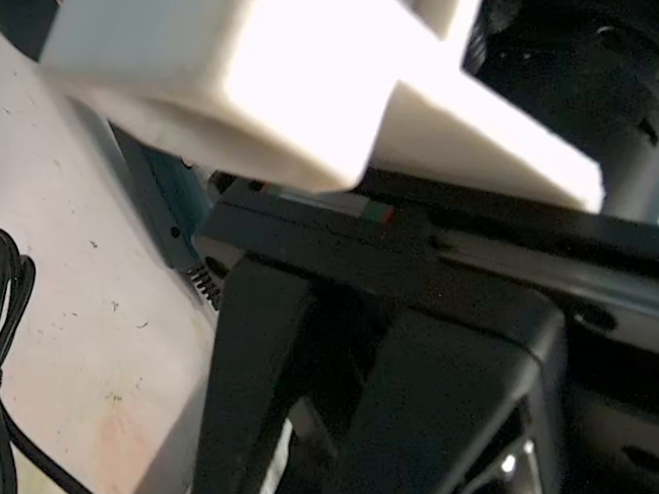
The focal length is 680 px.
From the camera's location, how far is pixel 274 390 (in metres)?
0.120

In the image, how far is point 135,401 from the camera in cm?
29.3

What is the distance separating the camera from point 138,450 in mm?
282

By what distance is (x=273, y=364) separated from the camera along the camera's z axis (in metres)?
0.122

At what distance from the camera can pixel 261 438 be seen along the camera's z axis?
118mm

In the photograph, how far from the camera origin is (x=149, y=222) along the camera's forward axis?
360 mm

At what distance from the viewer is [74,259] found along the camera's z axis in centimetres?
29.5

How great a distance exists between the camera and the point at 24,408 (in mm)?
239
